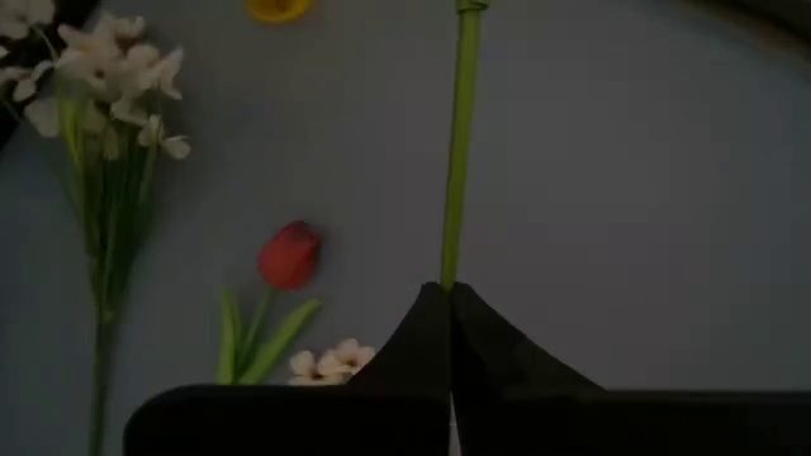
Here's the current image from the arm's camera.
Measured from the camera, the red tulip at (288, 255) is 25.7 cm away.
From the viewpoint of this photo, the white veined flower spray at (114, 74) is 26.1 cm away.
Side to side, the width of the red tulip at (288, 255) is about 4.3 cm.
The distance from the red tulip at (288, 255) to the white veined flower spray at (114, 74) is 16.2 cm.
